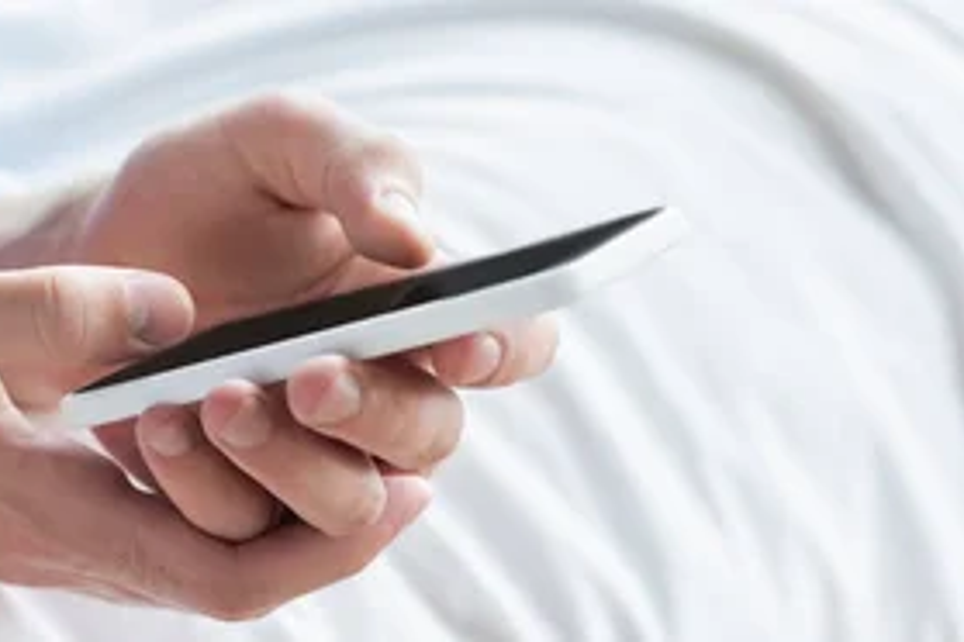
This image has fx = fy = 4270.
camera to the smartphone seen at [381, 319] distance pls
Measure in cm. Tell me briefly.
Answer:
Roughly 88.1 centimetres from the viewpoint.
Sanity check: how long is the smartphone seen at [381, 319] really? Measure in cm. Tell me briefly.
Answer:
13.4 centimetres end to end.
Range to the phone screen seen at [374, 298]? Measure in cm. Tell me briefly.
Answer:
Depth: 91.0 centimetres.
wondering how long the phone screen seen at [374, 298] is
Measure in cm. Tell me briefly.
Answer:
Approximately 12.7 centimetres.
